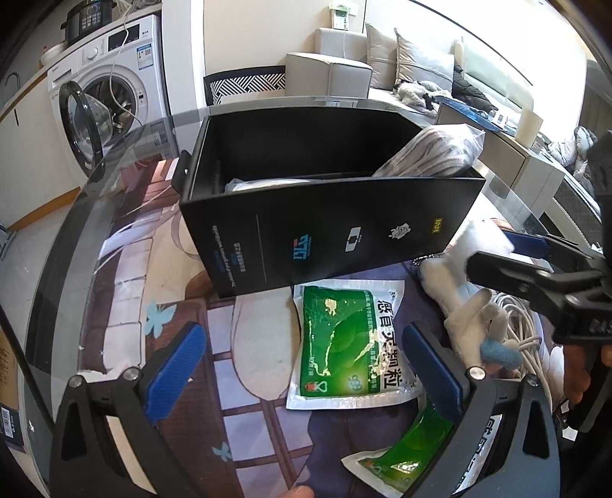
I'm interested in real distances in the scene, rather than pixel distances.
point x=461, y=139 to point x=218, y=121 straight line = 17.2 centimetres
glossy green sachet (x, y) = x=344, y=344
